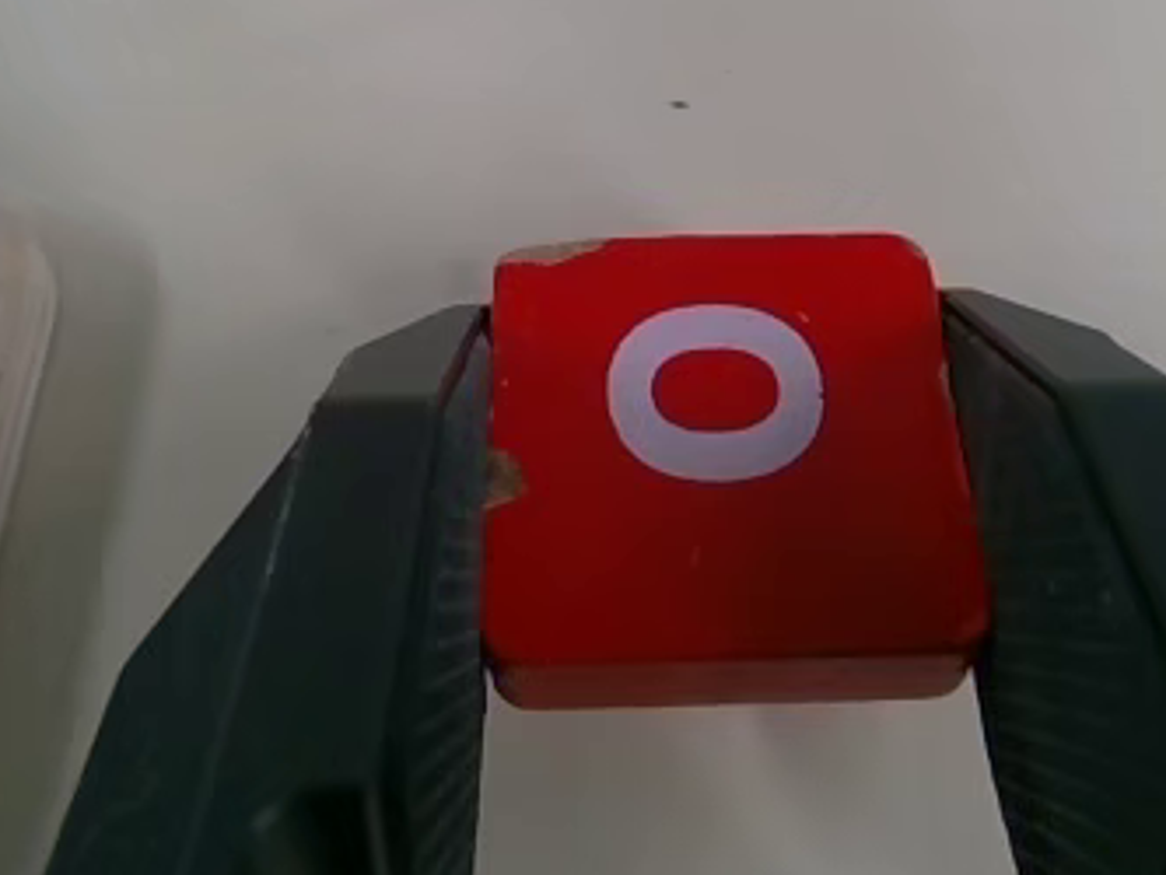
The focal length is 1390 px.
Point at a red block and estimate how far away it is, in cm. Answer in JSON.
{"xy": [726, 519], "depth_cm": 9.0}
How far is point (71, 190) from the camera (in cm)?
13.0
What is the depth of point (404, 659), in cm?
6.2
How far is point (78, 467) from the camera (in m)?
0.116
